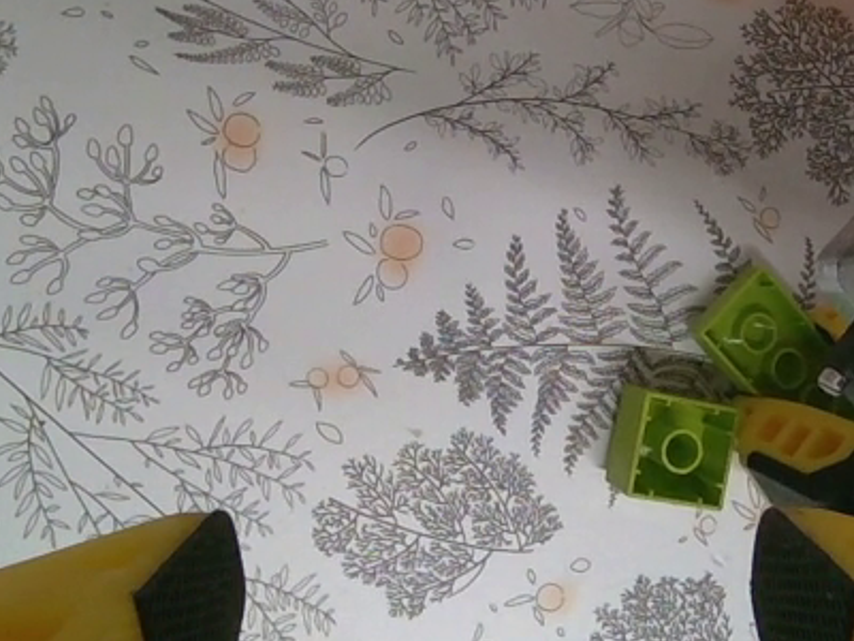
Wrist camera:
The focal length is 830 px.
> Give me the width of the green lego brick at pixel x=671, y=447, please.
Maybe 3.6 centimetres.
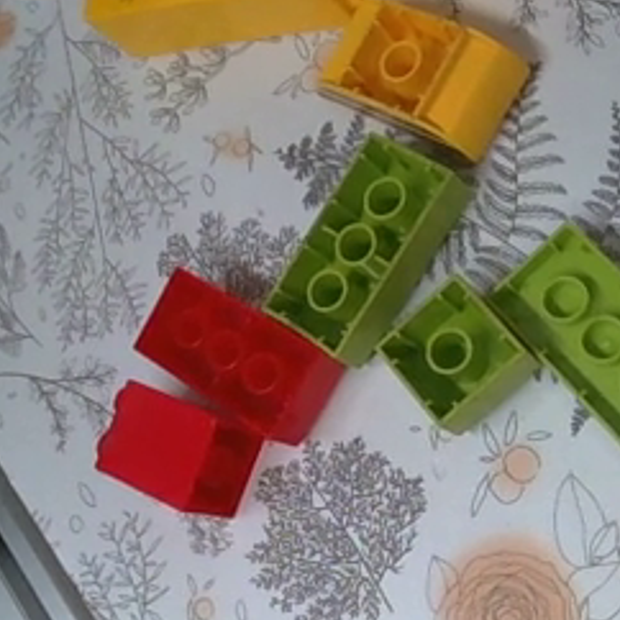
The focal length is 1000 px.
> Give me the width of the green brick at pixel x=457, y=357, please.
Maybe 3.2 centimetres.
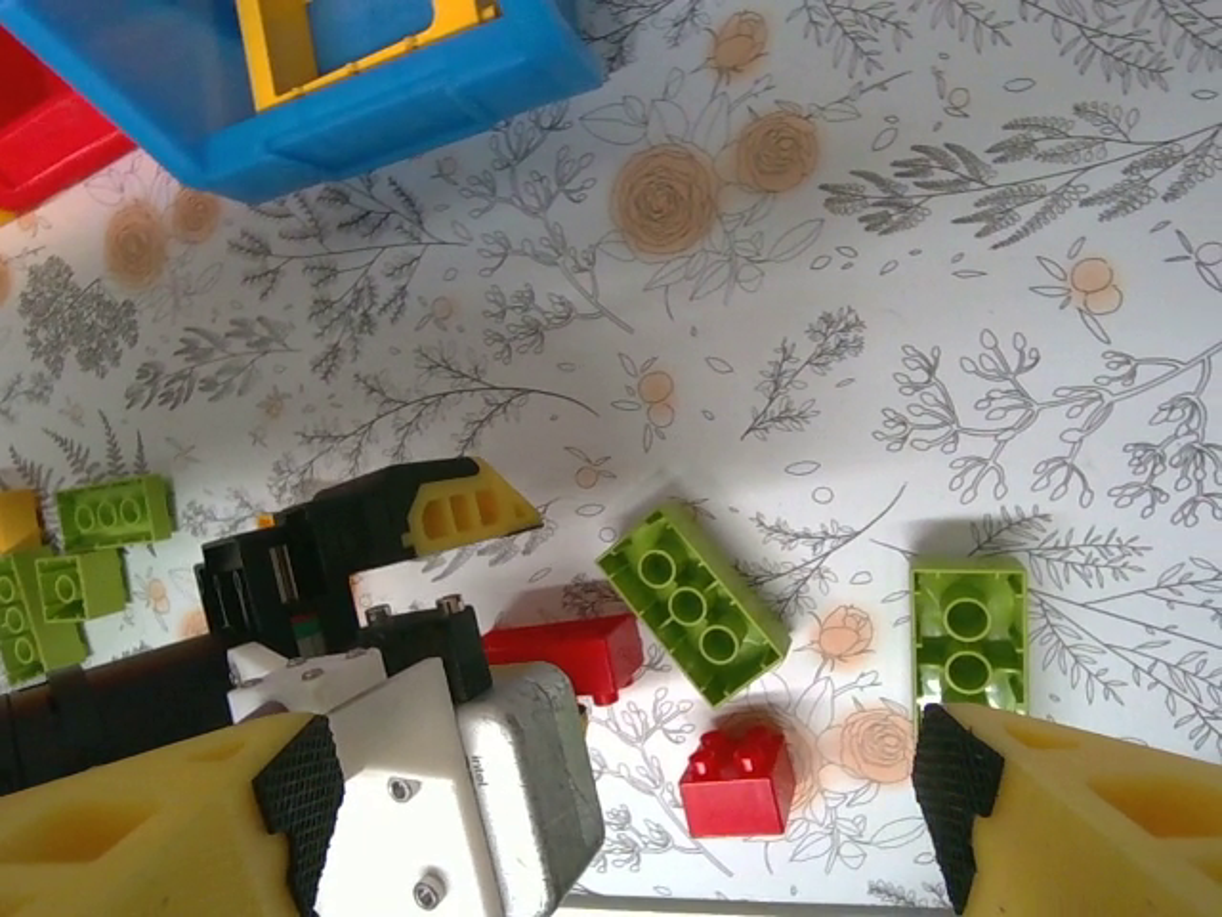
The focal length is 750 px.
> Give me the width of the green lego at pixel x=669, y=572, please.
Maybe 3.5 centimetres.
